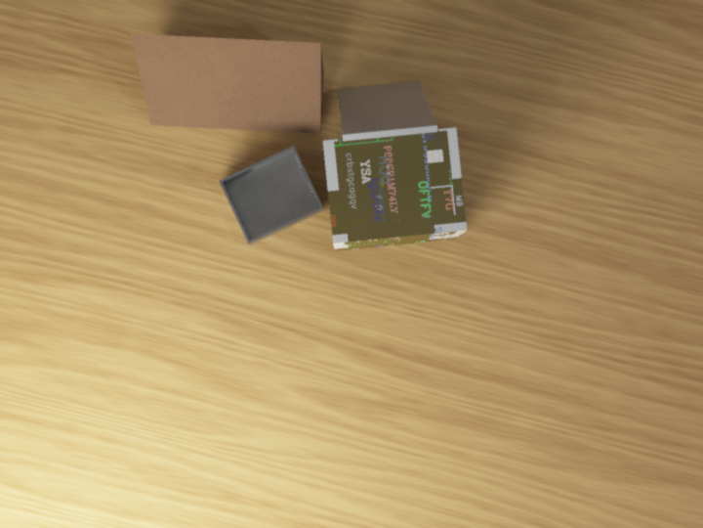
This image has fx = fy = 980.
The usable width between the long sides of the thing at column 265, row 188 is 57mm.
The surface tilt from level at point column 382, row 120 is 61°.
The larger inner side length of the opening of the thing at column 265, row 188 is 69mm.
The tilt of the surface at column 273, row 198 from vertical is 90°.
